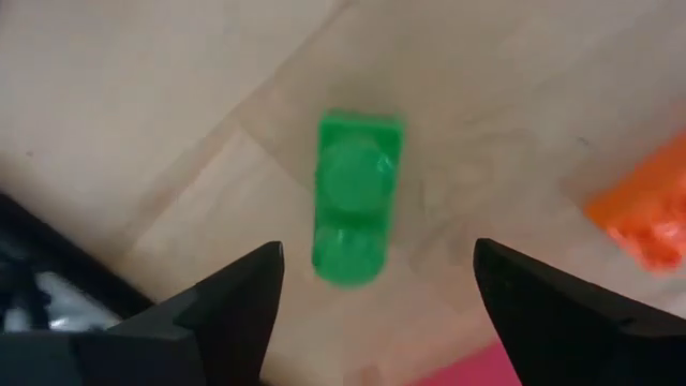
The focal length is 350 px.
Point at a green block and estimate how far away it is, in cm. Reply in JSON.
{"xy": [357, 201], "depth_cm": 11.2}
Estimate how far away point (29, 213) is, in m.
0.165
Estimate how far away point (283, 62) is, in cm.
13.0
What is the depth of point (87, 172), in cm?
15.6
